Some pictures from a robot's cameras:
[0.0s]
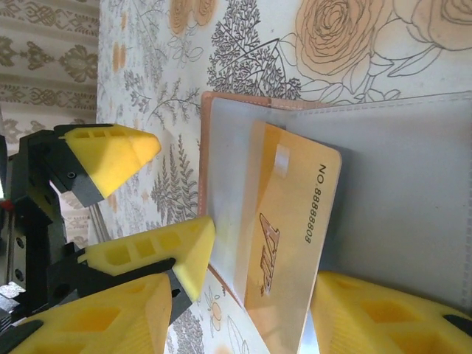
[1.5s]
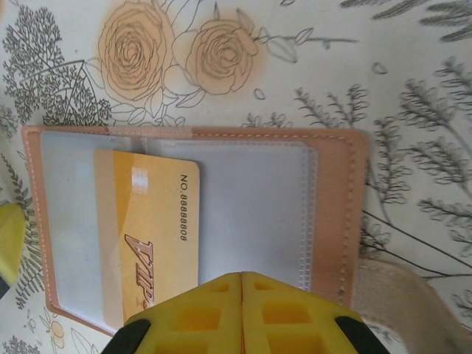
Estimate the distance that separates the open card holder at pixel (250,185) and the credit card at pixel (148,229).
Roughly 0.051 m.
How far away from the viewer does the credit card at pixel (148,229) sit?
Roughly 0.124 m.
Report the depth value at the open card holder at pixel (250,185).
Roughly 0.105 m.
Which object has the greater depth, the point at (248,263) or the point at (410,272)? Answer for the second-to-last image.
The point at (248,263).
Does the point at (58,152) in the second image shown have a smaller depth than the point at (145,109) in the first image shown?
Yes.
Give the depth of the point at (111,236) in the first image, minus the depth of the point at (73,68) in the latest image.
0.321 m.
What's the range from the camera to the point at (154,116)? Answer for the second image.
Roughly 0.119 m.
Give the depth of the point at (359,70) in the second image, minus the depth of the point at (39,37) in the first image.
-0.416 m.
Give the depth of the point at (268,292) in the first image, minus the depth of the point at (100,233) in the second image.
-0.025 m.
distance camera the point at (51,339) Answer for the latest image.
Roughly 0.175 m.
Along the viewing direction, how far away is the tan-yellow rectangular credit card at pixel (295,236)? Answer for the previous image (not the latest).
Roughly 0.098 m.
